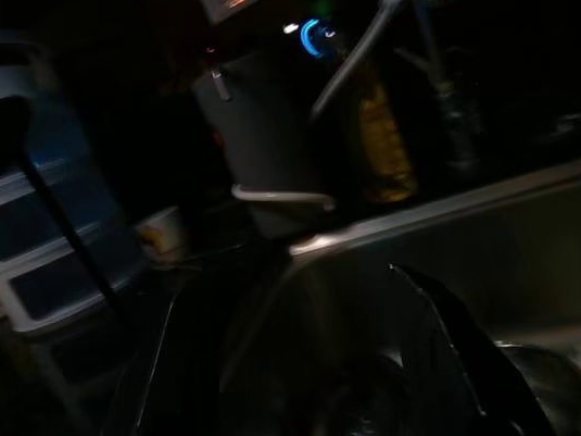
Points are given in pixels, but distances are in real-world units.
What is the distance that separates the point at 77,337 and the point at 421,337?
556mm

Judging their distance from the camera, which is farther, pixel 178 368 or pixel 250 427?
pixel 250 427

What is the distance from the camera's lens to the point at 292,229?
23.21 inches

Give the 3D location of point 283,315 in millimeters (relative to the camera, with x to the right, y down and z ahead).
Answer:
(-8, 112, 505)

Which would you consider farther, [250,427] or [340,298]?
[340,298]

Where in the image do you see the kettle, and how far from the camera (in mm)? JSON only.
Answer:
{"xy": [260, 121], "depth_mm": 546}

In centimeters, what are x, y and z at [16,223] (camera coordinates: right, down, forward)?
(-38.0, 0.8, 59.0)

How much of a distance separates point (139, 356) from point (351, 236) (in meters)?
0.497

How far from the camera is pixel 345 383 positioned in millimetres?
434

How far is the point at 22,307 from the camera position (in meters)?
0.607

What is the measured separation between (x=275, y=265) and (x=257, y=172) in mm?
123

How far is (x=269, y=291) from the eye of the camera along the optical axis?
0.510 metres

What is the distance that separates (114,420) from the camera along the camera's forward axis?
0.065 meters

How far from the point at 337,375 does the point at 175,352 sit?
1.316 ft

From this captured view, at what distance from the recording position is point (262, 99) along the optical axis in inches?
21.26

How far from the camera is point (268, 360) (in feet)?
1.472

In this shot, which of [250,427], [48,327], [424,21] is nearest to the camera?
[250,427]

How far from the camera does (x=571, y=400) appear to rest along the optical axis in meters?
0.387
